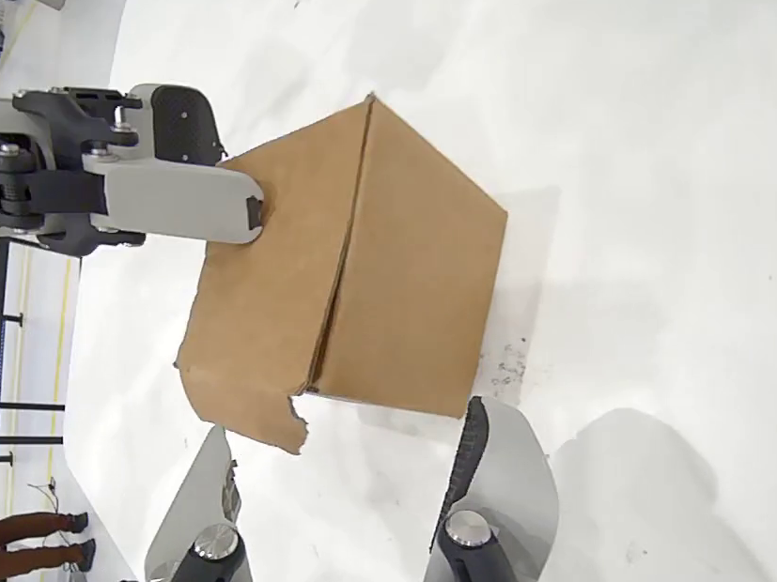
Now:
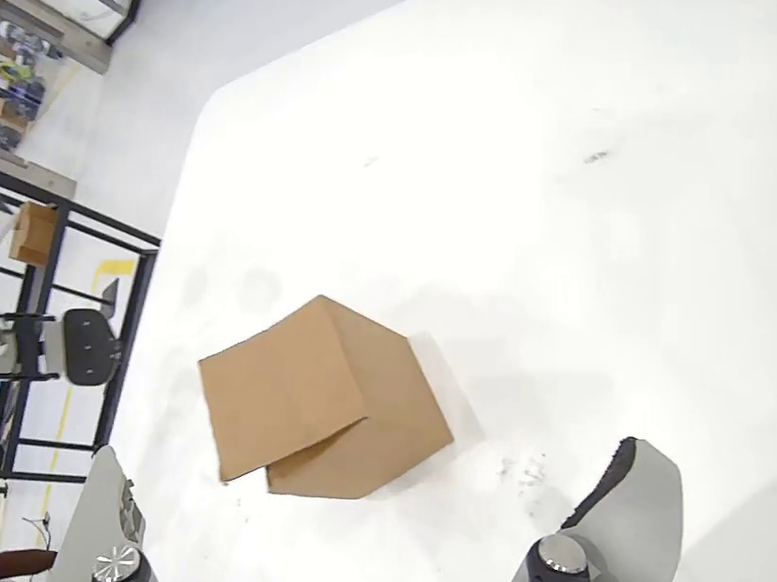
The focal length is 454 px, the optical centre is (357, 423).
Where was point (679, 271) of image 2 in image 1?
[698, 50]
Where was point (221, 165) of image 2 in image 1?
[147, 58]
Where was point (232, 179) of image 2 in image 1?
[158, 71]
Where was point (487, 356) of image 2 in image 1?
hidden
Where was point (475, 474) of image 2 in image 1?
hidden
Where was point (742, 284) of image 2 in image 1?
out of view
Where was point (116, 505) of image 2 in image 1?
moved
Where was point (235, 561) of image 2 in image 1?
hidden
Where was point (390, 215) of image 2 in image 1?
[321, 65]
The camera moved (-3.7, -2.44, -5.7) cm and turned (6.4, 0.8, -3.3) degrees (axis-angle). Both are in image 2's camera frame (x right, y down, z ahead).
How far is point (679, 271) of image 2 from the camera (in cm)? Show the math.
Same point in image 1: (698, 50)
Lens distortion: too large to triangulate
Estimated depth ≈ 19.3 cm
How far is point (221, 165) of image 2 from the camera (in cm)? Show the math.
Same point in image 1: (147, 58)
Lens distortion: too large to triangulate
Estimated depth ≈ 54.1 cm
